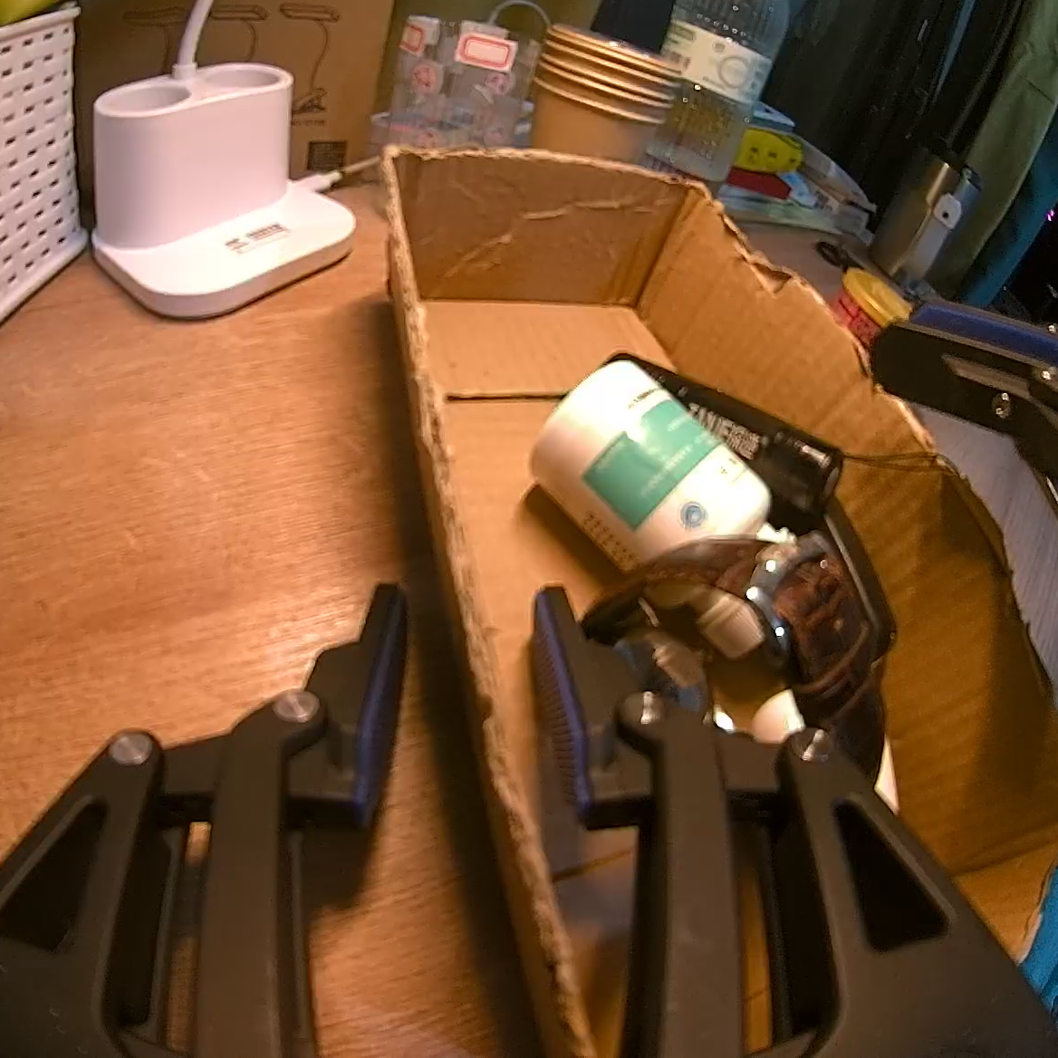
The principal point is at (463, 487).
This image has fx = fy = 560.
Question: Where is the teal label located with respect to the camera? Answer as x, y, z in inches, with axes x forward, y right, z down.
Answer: (4.9, 1.6, 0.0)

